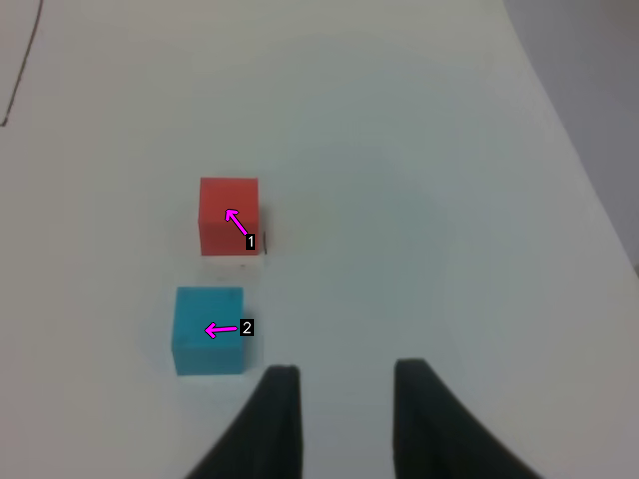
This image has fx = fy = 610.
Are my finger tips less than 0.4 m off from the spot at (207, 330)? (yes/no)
yes

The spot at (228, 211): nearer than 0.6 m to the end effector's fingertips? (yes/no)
yes

